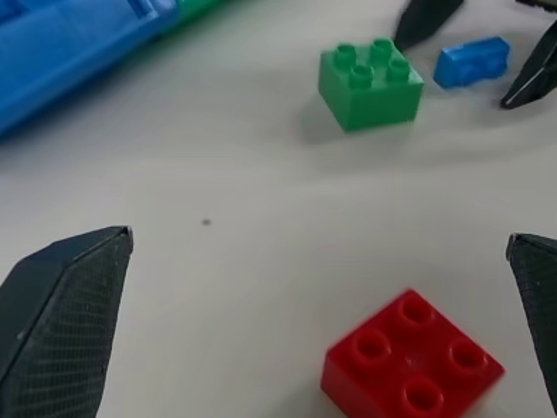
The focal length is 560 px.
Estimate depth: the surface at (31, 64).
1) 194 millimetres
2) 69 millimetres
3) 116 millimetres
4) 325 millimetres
1

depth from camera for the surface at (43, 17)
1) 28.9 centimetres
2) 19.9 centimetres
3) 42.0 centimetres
2

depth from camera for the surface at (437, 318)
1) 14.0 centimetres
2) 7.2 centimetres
1

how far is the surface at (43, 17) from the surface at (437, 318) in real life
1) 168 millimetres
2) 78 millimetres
1

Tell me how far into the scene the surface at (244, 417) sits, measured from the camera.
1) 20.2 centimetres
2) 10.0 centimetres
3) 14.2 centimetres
3

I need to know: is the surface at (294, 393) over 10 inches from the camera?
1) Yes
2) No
2

